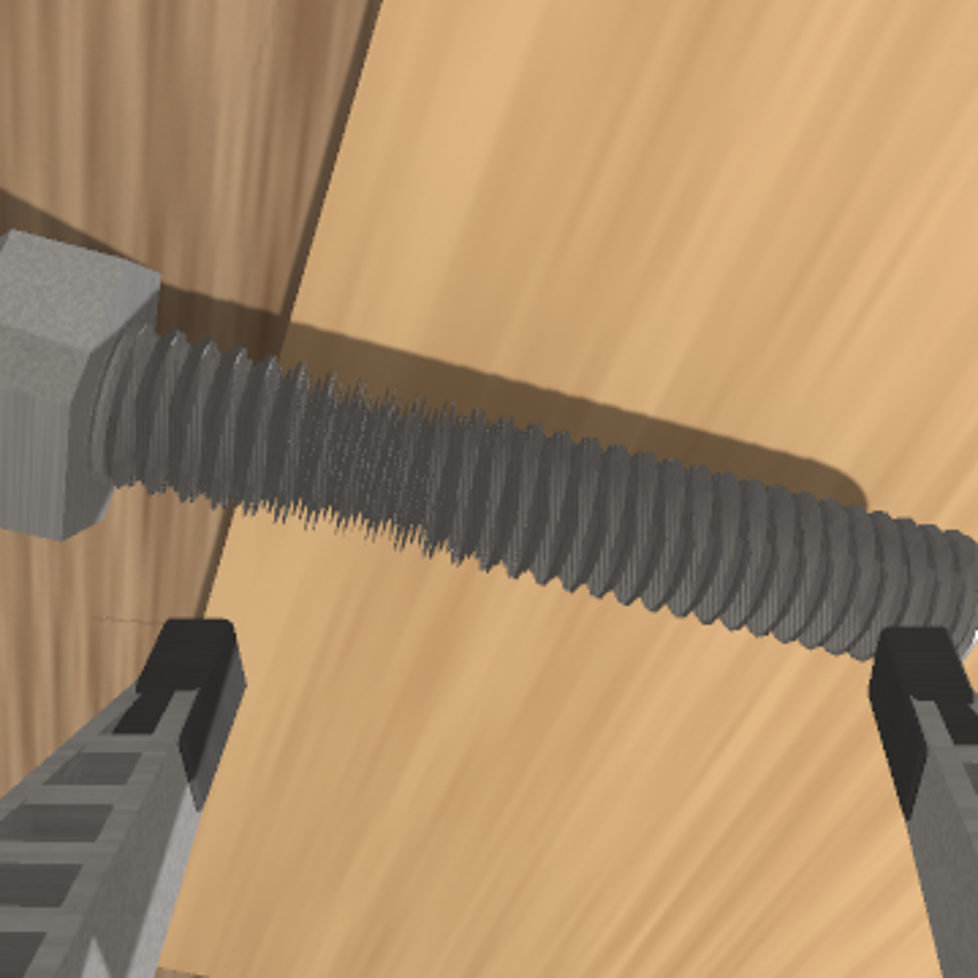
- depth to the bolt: 12.3 centimetres
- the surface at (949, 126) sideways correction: Right: 4.4 centimetres
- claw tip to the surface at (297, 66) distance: 7.1 centimetres
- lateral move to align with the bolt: Left: 3.9 centimetres
